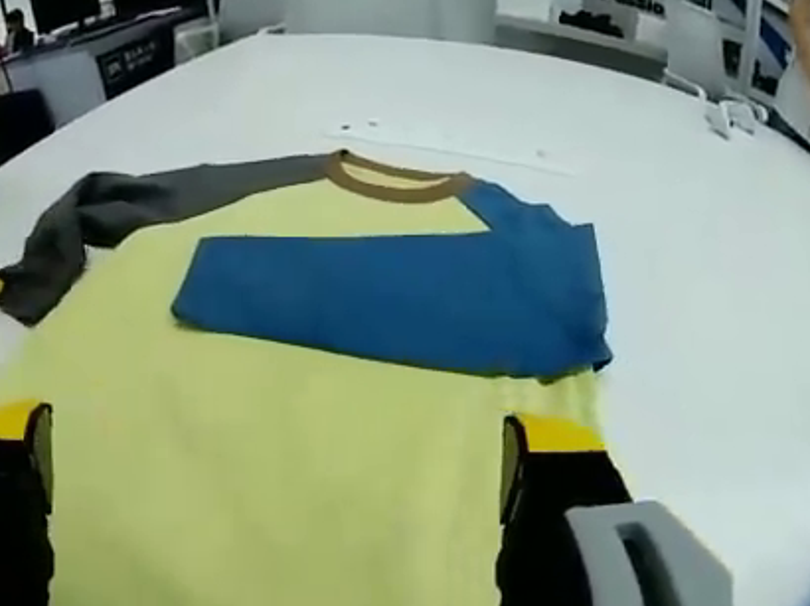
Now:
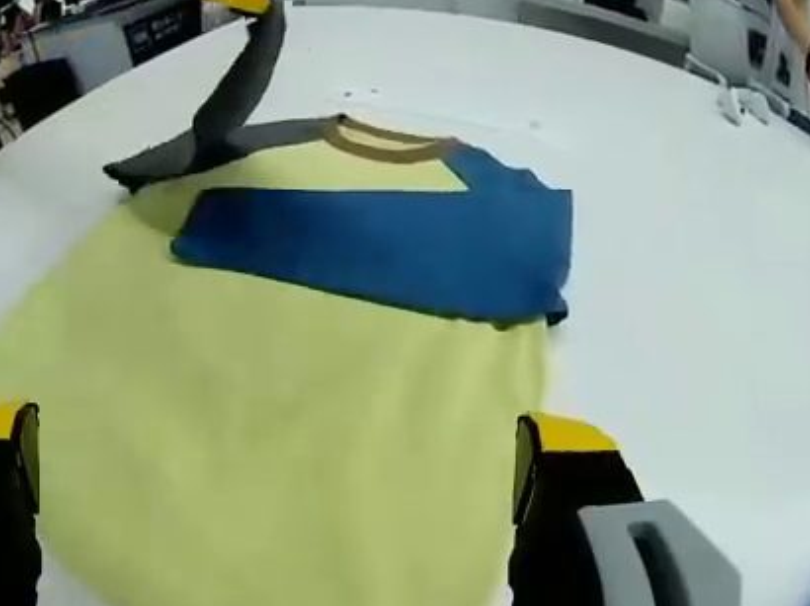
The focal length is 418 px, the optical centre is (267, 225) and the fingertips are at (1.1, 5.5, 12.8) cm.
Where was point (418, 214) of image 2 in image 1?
[439, 260]
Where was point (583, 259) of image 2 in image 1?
[613, 298]
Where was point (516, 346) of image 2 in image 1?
[565, 401]
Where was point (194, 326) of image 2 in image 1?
[204, 402]
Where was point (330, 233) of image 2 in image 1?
[347, 286]
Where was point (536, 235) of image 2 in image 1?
[566, 277]
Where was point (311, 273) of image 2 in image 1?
[331, 334]
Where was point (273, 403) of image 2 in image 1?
[300, 490]
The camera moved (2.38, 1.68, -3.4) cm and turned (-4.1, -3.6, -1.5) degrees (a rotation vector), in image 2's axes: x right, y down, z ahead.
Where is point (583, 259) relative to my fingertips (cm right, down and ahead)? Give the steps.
Match in image 1: (613, 298)
Lens distortion: too large to triangulate
Estimated depth ≈ 23.8 cm
Right of the camera ≈ 22.9 cm
Down from the camera ≈ 2.4 cm
Offset = (right, down, depth) - fingertips = (22.9, 2.4, 23.8) - (1.1, 5.5, 12.8) = (21.8, -3.1, 11.0) cm
Between the fingers? no
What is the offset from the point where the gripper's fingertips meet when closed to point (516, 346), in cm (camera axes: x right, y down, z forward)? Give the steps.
Match in image 1: (565, 401)
Lens distortion: too large to triangulate
Estimated depth ≈ 19.7 cm
Right of the camera ≈ 14.0 cm
Down from the camera ≈ 6.8 cm
Offset = (right, down, depth) - fingertips = (14.0, 6.8, 19.7) - (1.1, 5.5, 12.8) = (12.9, 1.3, 6.9) cm
Between the fingers? no
